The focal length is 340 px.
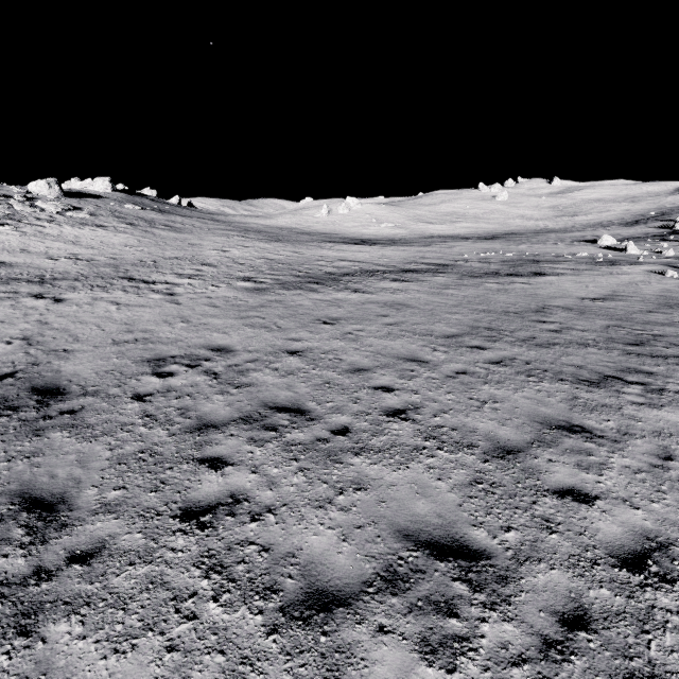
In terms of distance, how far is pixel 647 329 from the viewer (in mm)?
12117

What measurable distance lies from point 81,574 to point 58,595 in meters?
0.25

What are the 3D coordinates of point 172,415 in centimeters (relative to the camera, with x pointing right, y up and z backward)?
(-355, -161, -721)

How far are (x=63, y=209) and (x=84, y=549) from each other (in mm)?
44454

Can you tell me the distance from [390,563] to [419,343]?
7492 millimetres

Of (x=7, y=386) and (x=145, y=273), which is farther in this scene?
(x=145, y=273)

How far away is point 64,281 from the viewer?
18312mm

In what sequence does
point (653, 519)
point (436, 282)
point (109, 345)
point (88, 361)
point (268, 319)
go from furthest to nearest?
point (436, 282)
point (268, 319)
point (109, 345)
point (88, 361)
point (653, 519)

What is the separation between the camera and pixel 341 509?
498cm

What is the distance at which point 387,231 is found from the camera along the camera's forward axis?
5925cm

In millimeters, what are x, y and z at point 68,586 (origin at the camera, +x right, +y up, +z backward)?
(-3173, -2888, -3975)

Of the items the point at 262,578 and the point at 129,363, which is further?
the point at 129,363

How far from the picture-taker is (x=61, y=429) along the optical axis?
6754mm

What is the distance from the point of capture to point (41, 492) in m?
5.26

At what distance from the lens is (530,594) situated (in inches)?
154

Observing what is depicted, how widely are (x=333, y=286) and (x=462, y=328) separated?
8047 mm

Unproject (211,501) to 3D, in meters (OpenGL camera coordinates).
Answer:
(-1.93, -2.44, -5.12)

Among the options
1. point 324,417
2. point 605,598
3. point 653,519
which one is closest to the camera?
point 605,598

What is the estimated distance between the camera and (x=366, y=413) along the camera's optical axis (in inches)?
287

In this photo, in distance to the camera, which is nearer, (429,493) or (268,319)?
(429,493)

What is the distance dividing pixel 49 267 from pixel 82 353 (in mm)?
15449

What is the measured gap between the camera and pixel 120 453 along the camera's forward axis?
20.0ft

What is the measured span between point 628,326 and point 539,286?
6377mm
